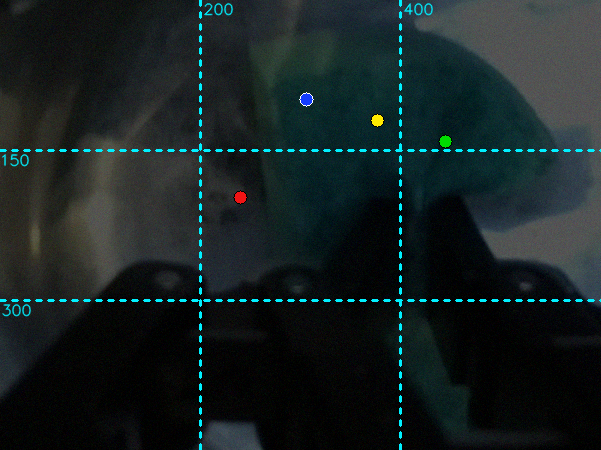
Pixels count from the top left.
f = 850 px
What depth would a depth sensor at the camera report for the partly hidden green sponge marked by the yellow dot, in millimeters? 157
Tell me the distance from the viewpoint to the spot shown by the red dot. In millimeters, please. 174
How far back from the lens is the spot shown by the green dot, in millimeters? 157
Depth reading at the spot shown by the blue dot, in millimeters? 156
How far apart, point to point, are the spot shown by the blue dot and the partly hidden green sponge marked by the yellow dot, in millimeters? 14
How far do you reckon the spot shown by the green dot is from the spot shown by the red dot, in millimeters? 43
